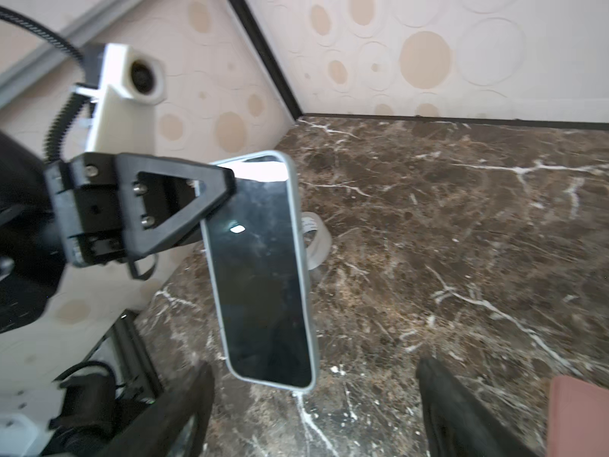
How far does the phone extend at its longest (inches)?
Answer: 5.8 inches
what is distance of the phone to the camera
Report lengths in inches.
Answer: 6.5 inches
